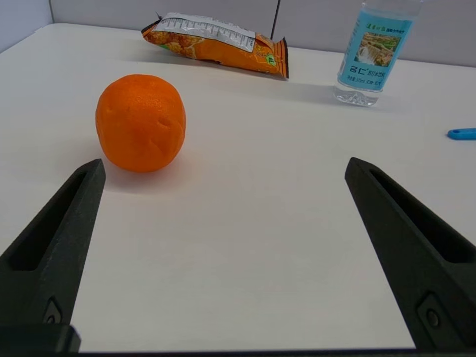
Which would a vertical shutter slit moving right-to-left across the frame expose last, the bottle at 386,16 or the orange snack packet at 202,37?
=> the orange snack packet
Would a hand coming straight in from the right edge of the frame pass the bottle at 386,16's horizontal position before reaching the orange snack packet at 202,37's?
=> yes
